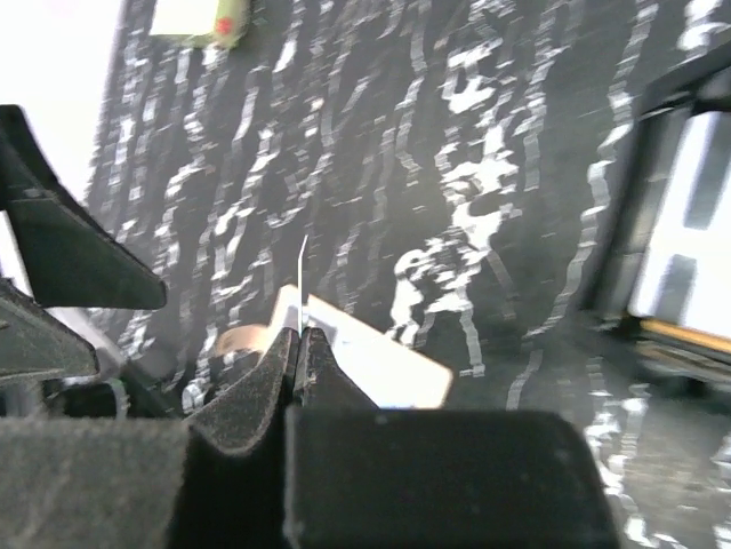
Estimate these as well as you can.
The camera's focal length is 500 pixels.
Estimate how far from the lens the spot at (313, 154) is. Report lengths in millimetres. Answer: around 398 millimetres
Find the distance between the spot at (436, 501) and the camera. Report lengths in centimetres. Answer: around 3.1 centimetres
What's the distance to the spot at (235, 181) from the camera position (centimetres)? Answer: around 45.7 centimetres
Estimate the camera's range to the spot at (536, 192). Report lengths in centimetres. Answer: around 28.5 centimetres
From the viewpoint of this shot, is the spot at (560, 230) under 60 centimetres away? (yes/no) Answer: yes
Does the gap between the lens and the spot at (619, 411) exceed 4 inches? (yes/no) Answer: yes
